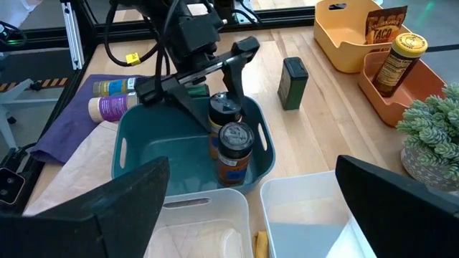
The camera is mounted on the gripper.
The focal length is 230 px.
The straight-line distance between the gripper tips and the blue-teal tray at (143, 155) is 0.311 m.
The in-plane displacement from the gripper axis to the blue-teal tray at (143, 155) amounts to 0.152 m left and 0.116 m down.
